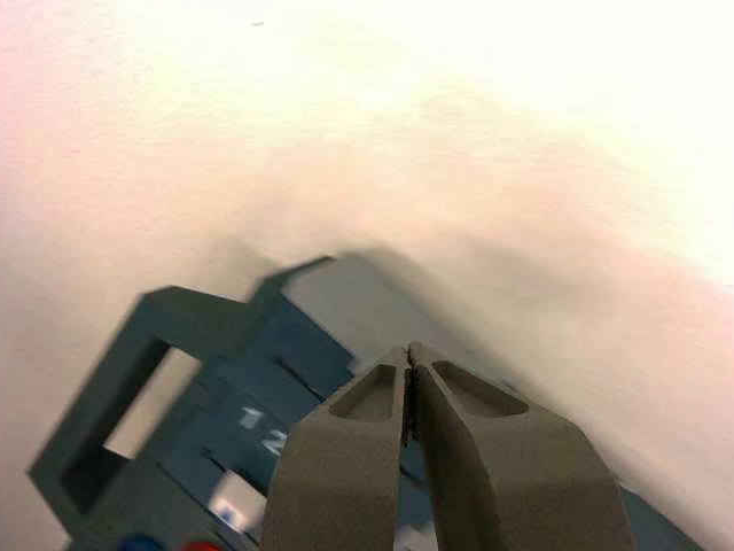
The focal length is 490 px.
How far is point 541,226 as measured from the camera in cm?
24.3

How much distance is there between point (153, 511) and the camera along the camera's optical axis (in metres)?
0.22

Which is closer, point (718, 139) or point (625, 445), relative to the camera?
point (718, 139)

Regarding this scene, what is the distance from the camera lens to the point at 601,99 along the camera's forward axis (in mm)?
227

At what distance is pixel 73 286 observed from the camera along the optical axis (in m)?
0.32

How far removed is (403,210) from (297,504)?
20.3 cm

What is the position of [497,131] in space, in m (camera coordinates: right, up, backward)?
(0.065, 0.072, -0.241)

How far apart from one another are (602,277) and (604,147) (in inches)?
2.49

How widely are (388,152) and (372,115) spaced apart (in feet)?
0.07

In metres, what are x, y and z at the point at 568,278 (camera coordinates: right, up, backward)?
(0.102, -0.001, -0.244)

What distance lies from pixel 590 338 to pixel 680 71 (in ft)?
0.43

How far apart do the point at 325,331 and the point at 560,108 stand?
0.514 ft

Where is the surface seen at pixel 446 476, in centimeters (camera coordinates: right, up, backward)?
(1.7, -4.2, -10.0)

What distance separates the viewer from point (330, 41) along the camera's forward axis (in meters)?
0.25

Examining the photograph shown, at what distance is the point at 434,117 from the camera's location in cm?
24.8

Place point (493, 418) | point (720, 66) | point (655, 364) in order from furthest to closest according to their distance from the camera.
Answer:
point (655, 364) > point (720, 66) > point (493, 418)

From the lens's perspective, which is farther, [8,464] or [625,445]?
[8,464]

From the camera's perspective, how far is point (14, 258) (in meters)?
0.33

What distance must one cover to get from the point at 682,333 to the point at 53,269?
373mm

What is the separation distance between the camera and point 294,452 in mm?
75

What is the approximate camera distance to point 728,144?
21.7 centimetres

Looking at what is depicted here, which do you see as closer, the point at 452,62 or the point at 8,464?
the point at 452,62

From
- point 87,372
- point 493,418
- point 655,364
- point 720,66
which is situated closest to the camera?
point 493,418
